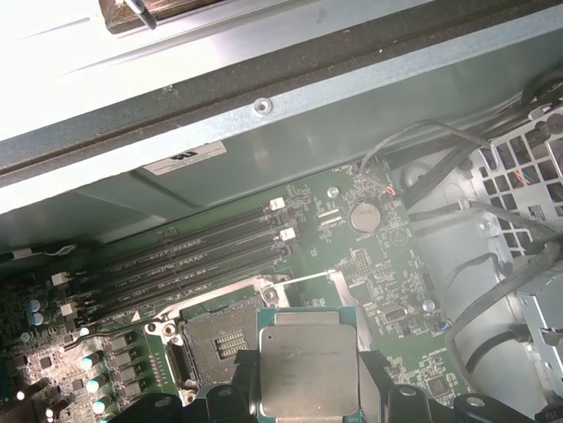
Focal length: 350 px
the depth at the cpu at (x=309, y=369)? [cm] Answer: 14.3
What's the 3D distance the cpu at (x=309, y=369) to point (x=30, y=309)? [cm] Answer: 19.8
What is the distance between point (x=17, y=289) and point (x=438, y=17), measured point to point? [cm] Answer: 28.3
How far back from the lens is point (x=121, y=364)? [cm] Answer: 22.4
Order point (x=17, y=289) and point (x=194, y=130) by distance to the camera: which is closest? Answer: point (x=194, y=130)
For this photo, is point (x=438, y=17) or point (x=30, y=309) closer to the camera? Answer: point (x=438, y=17)
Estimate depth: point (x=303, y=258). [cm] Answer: 23.8
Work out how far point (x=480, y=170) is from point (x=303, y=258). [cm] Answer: 14.1
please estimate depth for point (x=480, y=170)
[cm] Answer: 24.6
